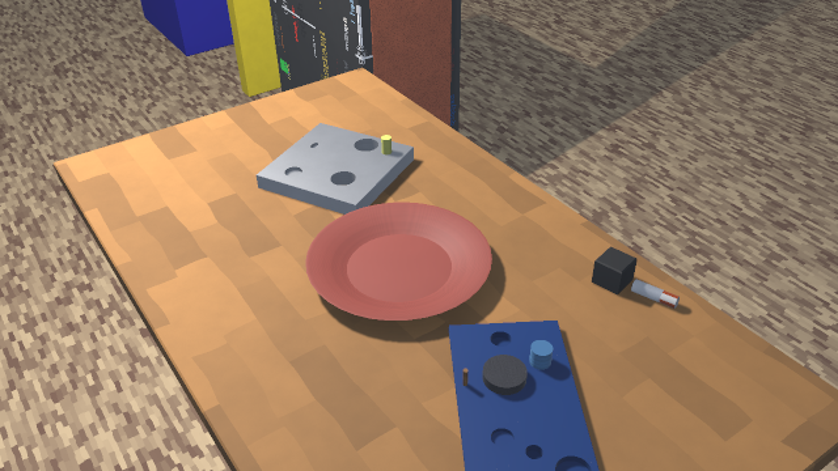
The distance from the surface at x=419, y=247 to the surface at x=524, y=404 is 264 mm.
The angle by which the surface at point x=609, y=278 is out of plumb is 0 degrees.
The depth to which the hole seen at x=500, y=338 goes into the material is 9 mm.
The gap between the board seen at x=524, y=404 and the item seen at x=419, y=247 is 15 mm.
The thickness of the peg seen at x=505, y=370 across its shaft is 42 mm.
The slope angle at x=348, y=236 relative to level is 20 degrees.
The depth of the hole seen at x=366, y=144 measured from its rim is 18 mm.
